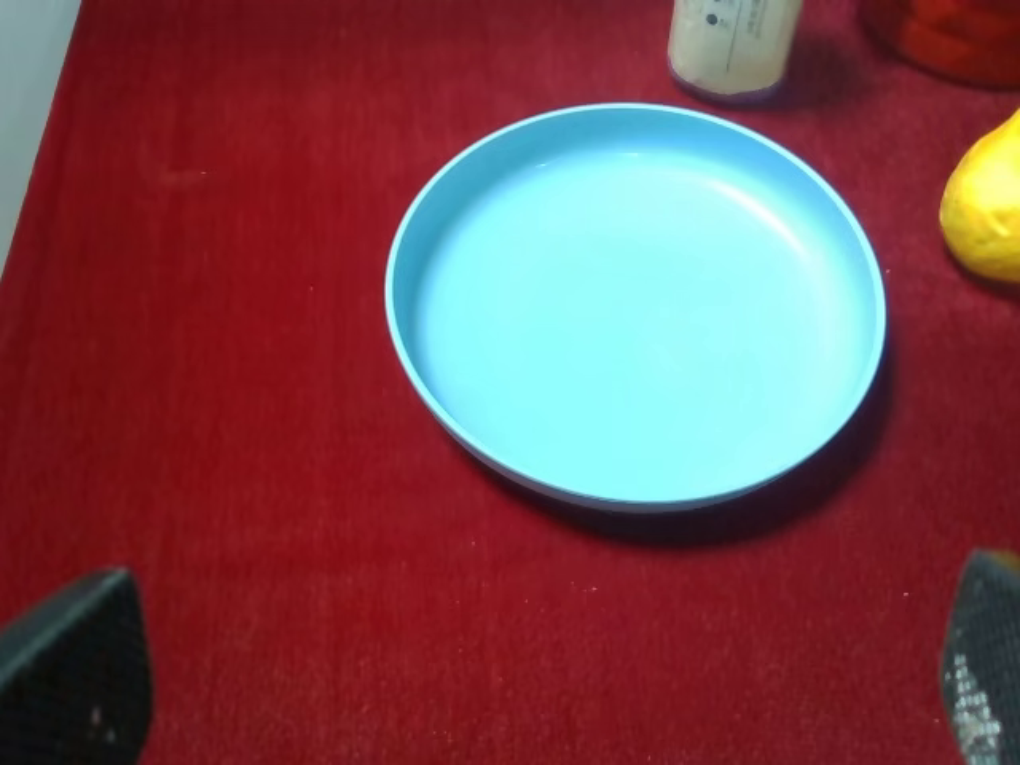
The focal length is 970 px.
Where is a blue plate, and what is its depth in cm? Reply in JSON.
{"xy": [635, 303], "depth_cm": 44.2}
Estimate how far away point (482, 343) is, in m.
0.429
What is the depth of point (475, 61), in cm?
53.6
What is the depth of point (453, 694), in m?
0.354
